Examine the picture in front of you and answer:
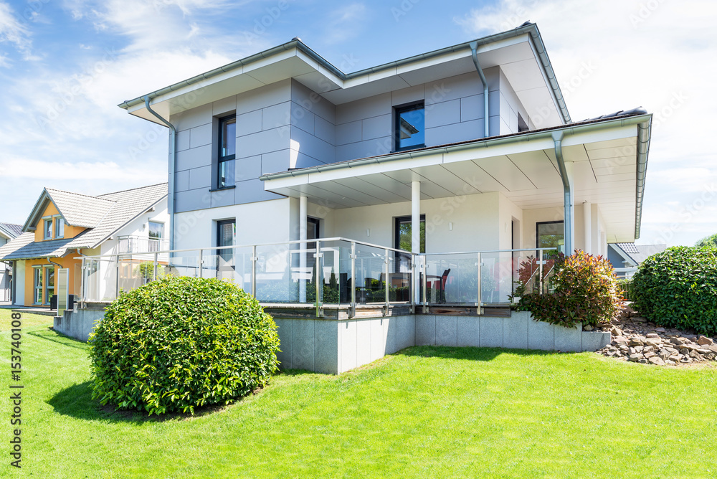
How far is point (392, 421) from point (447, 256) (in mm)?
4643

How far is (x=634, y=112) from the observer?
24.9ft

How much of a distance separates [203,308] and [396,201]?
7.21m

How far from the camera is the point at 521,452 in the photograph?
4578mm

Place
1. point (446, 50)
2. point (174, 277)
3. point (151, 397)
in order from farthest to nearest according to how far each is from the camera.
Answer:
point (446, 50) → point (174, 277) → point (151, 397)

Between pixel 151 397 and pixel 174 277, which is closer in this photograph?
pixel 151 397

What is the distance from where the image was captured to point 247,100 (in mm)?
13070

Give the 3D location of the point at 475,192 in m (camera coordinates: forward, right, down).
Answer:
(11.94, 2.94, -1.19)

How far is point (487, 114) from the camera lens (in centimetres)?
1137

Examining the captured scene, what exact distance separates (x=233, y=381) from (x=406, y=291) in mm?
4253

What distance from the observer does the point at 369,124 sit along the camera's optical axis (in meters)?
13.2

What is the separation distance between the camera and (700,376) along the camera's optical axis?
259 inches

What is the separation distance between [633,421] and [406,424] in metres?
2.50

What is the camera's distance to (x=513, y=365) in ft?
24.8

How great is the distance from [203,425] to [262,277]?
3132mm

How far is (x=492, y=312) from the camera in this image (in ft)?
29.9

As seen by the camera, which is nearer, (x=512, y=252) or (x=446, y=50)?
(x=512, y=252)

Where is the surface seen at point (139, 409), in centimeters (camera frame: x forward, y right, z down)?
(638, -295, 230)

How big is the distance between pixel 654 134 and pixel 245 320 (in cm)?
768

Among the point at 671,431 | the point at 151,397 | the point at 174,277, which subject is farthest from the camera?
the point at 174,277

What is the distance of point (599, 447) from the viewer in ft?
15.1

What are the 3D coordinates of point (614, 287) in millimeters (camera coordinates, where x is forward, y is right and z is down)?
(8336, 4520, 853)
